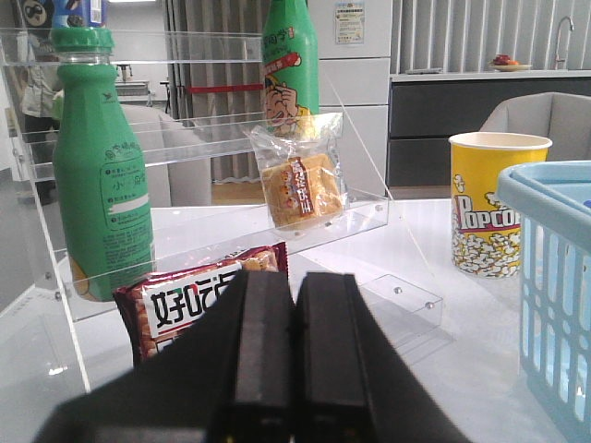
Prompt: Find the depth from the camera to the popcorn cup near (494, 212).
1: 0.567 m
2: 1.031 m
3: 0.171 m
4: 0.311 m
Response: 1: 0.567 m

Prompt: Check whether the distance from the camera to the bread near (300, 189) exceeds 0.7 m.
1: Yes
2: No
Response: 2: No

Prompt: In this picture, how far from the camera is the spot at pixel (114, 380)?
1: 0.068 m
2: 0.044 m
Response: 1: 0.068 m

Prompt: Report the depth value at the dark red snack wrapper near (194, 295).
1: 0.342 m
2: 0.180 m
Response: 1: 0.342 m

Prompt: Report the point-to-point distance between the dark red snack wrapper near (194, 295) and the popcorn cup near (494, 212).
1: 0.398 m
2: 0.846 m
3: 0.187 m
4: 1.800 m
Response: 1: 0.398 m

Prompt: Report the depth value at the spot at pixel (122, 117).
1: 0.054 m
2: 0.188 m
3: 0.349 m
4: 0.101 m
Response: 3: 0.349 m

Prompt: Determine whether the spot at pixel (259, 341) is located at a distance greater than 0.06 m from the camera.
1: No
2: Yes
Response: 2: Yes

